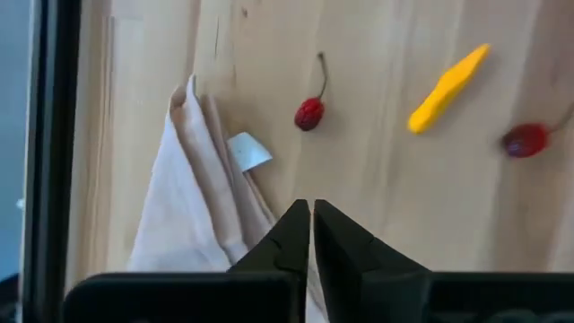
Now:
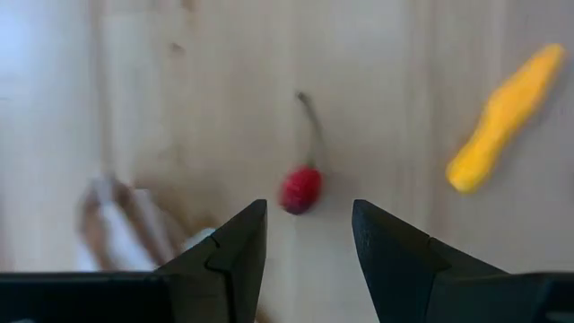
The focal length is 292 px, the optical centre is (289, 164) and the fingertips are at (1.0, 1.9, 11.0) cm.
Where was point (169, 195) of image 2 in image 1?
[222, 105]
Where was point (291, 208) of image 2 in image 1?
[302, 126]
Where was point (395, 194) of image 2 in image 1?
[371, 128]
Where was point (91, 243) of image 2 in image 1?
[174, 123]
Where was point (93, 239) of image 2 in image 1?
[175, 120]
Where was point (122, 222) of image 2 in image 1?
[196, 111]
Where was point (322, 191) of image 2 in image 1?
[324, 117]
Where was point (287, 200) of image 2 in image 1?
[300, 121]
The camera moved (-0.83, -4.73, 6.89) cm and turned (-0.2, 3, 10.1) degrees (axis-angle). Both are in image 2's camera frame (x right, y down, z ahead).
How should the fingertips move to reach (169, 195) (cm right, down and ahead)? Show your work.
Match in image 1: (222, 105)
Lens distortion: small
Without the rotation = (222, 105) rotated by (0.2, -3, -10.1) degrees = (196, 117)
Shift in y = 117 - 195 = -78 px
Pixels from centre = 117 - 164 = -47 px
Depth = (focal length * move down - pixels from centre * move ahead) / shift = (292 * (-4.73) - (-47) * 6.89) / (-78) = (-1381.16 - (-323.83)) / (-78) = -1057.33 / (-78) = 13.6 cm
Right of the camera = (x - centre x) * depth / focal length = (169 - 289) * 13.6 / 292 = -5.6 cm
Down from the camera = (y - centre y) * depth / focal length = (195 - 164) * 13.6 / 292 = 1.4 cm
Offset = (right, down, depth) - fingertips = (-5.6, 1.4, 13.6) - (1.0, 1.9, 11.0) = (-6.6, -0.5, 2.6) cm
Would closing now pinch that exact spot? no
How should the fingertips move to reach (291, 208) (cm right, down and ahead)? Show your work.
Match in image 1: (302, 126)
Lens distortion: small
Without the rotation = (302, 126) rotated by (0.2, -3, -10.1) degrees = (280, 125)
Shift in y = 125 - 208 = -83 px
Pixels from centre = 125 - 164 = -39 px
Depth = (focal length * move down - pixels from centre * move ahead) / shift = (292 * (-4.73) - (-39) * 6.89) / (-83) = (-1381.16 - (-268.71)) / (-83) = -1112.45 / (-83) = 13.4 cm
Right of the camera = (x - centre x) * depth / focal length = (291 - 289) * 13.4 / 292 = 0.1 cm
Down from the camera = (y - centre y) * depth / focal length = (208 - 164) * 13.4 / 292 = 2.0 cm
Offset = (right, down, depth) - fingertips = (0.1, 2.0, 13.4) - (1.0, 1.9, 11.0) = (-0.9, 0.1, 2.4) cm
Would closing now pinch that exact spot? no
